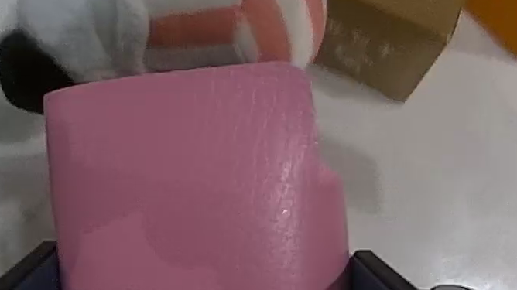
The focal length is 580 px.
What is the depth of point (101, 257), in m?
0.115
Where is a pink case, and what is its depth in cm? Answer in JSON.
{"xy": [196, 209], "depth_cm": 11.5}
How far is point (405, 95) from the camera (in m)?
0.215
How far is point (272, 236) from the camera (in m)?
0.114
